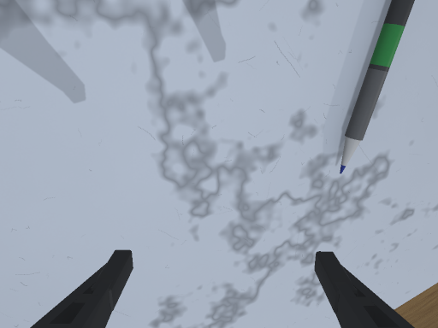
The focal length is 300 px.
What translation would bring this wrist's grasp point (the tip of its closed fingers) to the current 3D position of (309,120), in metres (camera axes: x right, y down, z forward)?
(0.047, -0.053, 0.069)

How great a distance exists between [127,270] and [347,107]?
138 mm

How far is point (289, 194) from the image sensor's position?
0.177 m

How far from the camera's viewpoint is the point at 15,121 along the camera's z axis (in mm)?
120

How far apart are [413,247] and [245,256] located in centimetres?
14.6

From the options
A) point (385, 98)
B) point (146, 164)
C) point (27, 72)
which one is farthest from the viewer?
point (385, 98)

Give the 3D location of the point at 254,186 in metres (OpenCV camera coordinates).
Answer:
(0.020, 0.013, 0.168)

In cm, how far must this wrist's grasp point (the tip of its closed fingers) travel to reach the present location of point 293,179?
9.4

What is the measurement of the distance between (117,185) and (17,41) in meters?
0.070

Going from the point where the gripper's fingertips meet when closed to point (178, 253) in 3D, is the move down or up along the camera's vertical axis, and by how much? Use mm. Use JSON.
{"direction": "down", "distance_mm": 22}

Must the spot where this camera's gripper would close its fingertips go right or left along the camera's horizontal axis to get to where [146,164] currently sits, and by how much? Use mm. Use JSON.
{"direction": "left", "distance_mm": 36}

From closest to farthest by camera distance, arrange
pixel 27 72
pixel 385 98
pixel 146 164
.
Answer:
1. pixel 27 72
2. pixel 146 164
3. pixel 385 98

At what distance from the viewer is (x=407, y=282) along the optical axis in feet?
0.836

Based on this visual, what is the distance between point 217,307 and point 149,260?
0.207 ft

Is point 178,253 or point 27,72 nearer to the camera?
point 27,72

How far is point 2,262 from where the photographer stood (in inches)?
5.61

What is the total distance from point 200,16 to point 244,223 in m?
0.111

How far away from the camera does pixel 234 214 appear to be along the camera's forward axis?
0.172m

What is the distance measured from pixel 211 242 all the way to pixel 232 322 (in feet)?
0.242

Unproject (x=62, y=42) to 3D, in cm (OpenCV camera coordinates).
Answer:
(-6.0, -4.6, 11.4)

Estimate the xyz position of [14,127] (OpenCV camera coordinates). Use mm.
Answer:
(-82, -15, 121)

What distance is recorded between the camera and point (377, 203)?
203mm

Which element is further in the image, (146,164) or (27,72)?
(146,164)

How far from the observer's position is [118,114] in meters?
0.131

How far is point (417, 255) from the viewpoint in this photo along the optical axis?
24.3cm

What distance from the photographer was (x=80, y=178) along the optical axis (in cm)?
13.7

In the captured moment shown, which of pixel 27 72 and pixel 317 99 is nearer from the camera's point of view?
pixel 27 72
